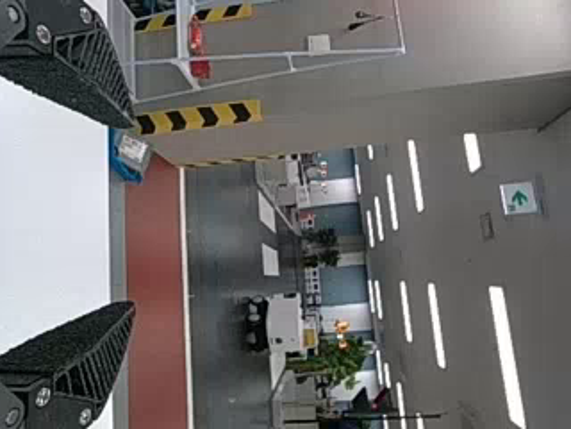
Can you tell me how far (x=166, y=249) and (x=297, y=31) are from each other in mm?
1648

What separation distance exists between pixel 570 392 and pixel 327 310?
29.153 ft

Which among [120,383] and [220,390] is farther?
[220,390]

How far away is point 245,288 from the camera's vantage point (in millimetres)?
5055

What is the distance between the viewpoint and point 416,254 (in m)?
6.880

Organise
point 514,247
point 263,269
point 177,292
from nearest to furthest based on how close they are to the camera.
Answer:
point 177,292, point 514,247, point 263,269

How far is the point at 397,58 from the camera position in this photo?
210.0 centimetres

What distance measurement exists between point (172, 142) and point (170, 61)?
67.9 cm

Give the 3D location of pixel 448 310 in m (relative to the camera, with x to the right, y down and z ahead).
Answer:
(2.255, 1.321, 5.348)

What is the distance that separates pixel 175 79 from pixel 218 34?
14.45 inches

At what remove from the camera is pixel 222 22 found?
227.3cm

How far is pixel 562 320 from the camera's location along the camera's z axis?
8.861 feet

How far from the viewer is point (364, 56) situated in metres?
2.099

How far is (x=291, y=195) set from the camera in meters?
8.624

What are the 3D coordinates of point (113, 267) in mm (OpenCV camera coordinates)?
(-889, 272, 1990)

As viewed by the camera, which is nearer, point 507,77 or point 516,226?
point 507,77

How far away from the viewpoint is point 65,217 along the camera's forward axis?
0.442 meters

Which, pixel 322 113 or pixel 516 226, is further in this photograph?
pixel 516 226

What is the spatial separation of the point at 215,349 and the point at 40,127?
3429 mm

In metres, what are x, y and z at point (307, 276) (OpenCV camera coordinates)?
(0.663, 1.838, 11.600)

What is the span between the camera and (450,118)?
97.06 inches

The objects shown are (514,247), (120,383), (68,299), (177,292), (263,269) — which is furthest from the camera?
(263,269)

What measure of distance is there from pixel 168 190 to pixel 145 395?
54.41 inches
